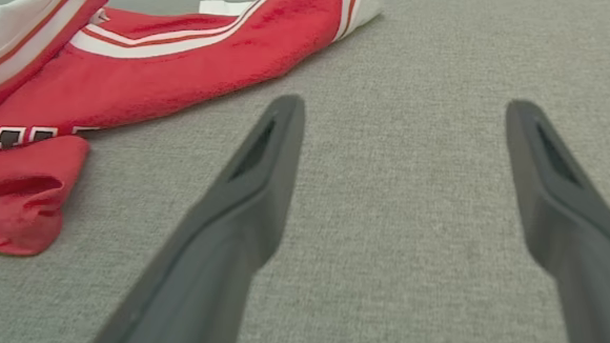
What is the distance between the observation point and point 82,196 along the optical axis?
27.5 cm

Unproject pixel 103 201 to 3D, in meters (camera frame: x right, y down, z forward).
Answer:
(-0.092, 0.012, 0.268)

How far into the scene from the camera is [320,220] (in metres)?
0.231

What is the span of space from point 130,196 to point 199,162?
0.033m

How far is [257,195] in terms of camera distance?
0.085 metres

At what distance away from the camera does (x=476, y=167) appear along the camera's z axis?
0.232 metres

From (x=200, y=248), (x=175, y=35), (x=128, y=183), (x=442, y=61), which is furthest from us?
(x=175, y=35)

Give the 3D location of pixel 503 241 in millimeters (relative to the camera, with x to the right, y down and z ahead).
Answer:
(79, 29, 203)

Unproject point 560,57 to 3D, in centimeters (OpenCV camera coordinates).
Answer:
(15.4, -6.8, 28.7)

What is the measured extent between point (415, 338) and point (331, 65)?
0.184 m

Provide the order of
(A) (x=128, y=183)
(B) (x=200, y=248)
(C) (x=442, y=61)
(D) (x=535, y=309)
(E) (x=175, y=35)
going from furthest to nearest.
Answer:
(E) (x=175, y=35), (C) (x=442, y=61), (A) (x=128, y=183), (D) (x=535, y=309), (B) (x=200, y=248)

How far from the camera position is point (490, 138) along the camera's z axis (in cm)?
24.5

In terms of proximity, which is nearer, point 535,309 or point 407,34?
point 535,309

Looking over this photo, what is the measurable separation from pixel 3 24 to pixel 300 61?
160 millimetres

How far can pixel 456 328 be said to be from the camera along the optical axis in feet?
0.605

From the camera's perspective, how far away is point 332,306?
0.202m

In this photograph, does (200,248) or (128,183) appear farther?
(128,183)

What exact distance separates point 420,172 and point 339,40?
0.470 feet

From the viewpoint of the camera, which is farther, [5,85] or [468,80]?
[5,85]

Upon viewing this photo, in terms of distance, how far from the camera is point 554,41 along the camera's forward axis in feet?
0.990

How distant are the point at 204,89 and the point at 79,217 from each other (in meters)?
0.088

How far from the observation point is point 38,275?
24.5 cm
